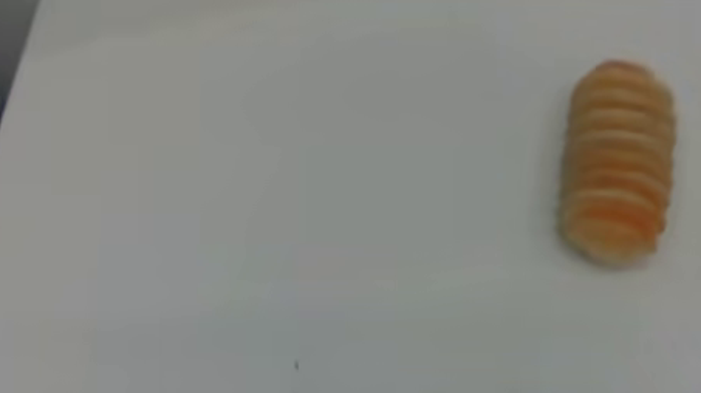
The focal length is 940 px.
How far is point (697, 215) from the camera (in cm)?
57.6
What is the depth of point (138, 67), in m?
0.665
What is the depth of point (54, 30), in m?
0.690
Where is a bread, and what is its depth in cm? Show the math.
Position in the image: (622, 121)
Edge pixels: (563, 159), (671, 167)
Apparent size = sqrt((671 - 563)^2 + (167 - 159)^2) = 108 px
Physical size ≈ 6.3 cm
Distance = focal length * physical size / apparent size = 940 * 6.3 / 108 = 54.8 cm
